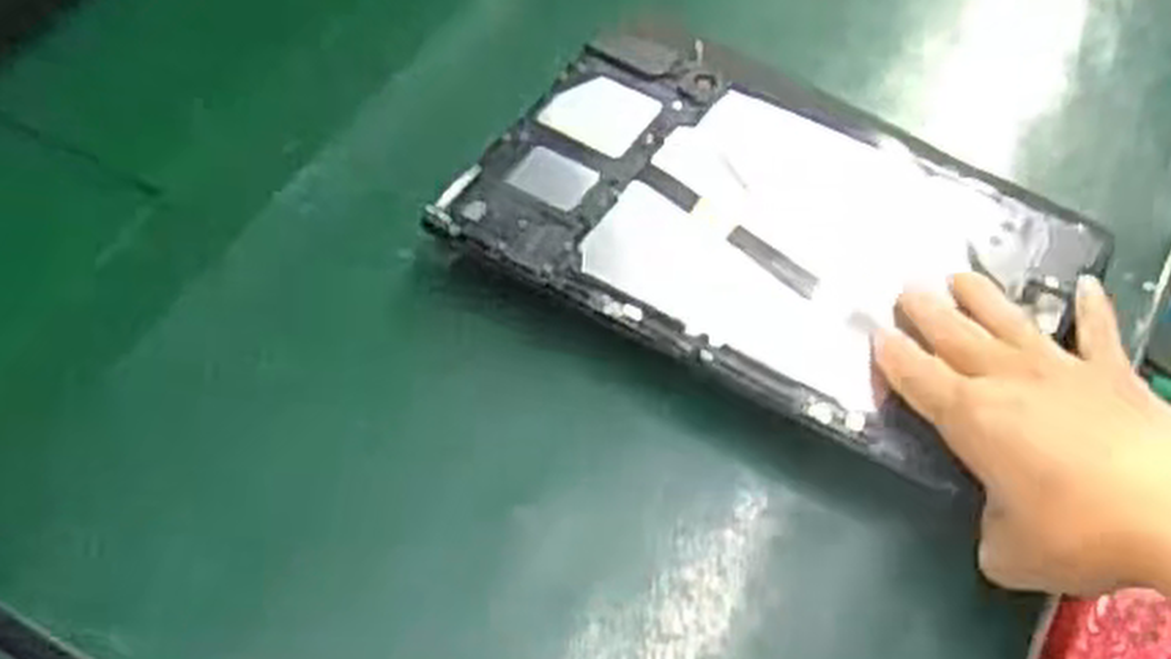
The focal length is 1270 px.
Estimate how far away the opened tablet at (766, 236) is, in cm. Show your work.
Edge pixels: (547, 89), (1061, 334)
Real size ≈ 23.5 cm
Apparent size = √((1061 − 547)² + (334 − 89)²) = 569 px
Distance from the camera = focal length × real size / apparent size = 1270 × 23.5 / 569 = 52.5 cm
